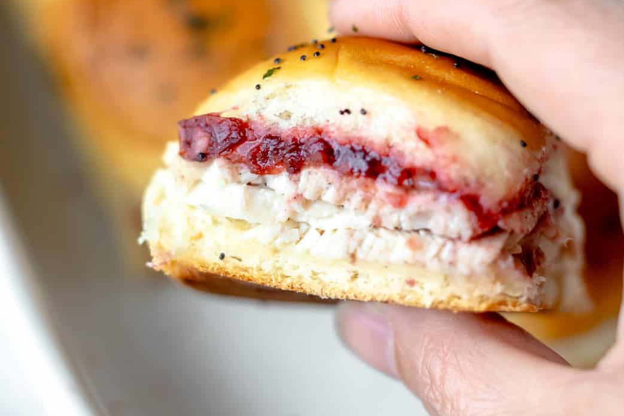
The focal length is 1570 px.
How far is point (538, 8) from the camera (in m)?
0.205
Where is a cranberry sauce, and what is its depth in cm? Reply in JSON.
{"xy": [329, 155], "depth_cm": 22.5}
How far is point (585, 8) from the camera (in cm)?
20.4
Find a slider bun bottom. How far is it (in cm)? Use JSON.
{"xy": [309, 270], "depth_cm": 22.4}
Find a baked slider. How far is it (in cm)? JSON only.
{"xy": [369, 184], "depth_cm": 22.3}
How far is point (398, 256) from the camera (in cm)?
21.9
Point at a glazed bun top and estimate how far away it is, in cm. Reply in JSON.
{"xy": [395, 110], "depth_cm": 22.2}
